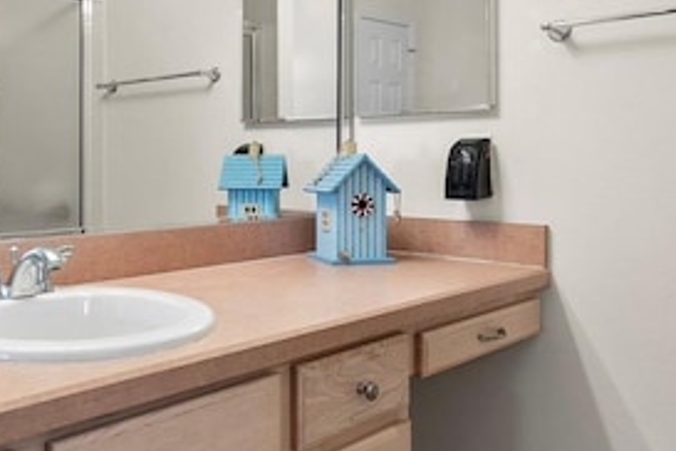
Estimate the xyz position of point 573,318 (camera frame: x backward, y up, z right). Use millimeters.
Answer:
(-1916, -213, 528)

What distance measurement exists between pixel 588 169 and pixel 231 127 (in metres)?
0.85

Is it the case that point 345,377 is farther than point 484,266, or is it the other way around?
point 484,266

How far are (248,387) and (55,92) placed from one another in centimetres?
77

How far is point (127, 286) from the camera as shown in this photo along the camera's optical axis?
57.3 inches

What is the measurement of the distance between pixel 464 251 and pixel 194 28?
92cm

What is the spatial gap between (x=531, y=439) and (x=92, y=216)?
1.24 meters

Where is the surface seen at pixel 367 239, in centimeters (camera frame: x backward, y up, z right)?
(-192, -3, 6)

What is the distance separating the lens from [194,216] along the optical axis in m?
1.77

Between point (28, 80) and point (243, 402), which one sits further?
point (28, 80)

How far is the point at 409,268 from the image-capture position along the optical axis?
6.10 feet

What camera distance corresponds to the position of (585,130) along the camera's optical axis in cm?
185

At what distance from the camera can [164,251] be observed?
64.6 inches

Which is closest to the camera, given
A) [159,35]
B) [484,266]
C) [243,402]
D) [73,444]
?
[73,444]

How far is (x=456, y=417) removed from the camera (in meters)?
2.12

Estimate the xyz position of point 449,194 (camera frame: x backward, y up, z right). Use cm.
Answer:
(-194, 8, 26)

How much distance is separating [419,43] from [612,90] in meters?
0.50

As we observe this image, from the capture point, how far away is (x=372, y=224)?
1.92 meters

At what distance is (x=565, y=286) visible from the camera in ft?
6.29

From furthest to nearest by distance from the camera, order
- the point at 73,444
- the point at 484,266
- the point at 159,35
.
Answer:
1. the point at 484,266
2. the point at 159,35
3. the point at 73,444

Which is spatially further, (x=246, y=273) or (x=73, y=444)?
(x=246, y=273)

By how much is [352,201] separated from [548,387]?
649mm

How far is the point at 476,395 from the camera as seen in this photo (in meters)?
2.08
